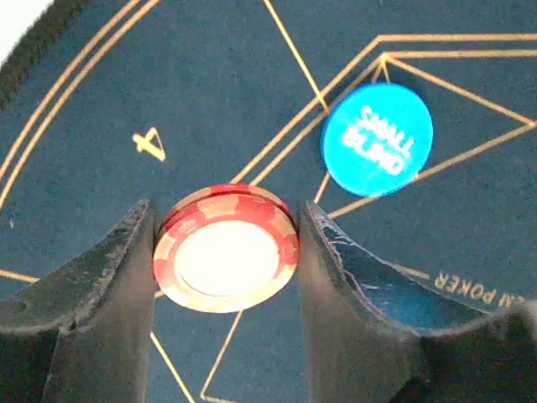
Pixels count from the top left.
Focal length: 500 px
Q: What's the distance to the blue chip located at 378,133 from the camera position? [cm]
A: 21.6 cm, roughly.
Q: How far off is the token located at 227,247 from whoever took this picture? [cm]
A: Depth: 12.7 cm.
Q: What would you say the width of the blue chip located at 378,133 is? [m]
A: About 0.050 m, judging by the image.
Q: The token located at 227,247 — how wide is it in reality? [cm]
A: 2.8 cm
